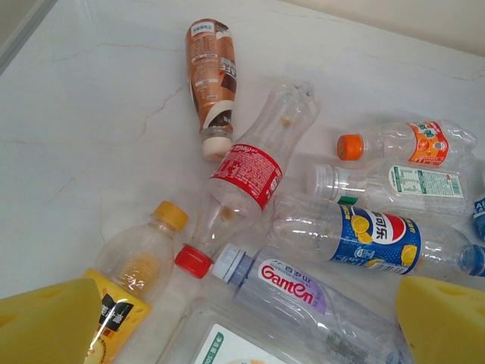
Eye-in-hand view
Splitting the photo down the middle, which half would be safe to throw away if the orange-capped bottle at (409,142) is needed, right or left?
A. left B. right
A
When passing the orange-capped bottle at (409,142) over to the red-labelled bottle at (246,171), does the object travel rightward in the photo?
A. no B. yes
A
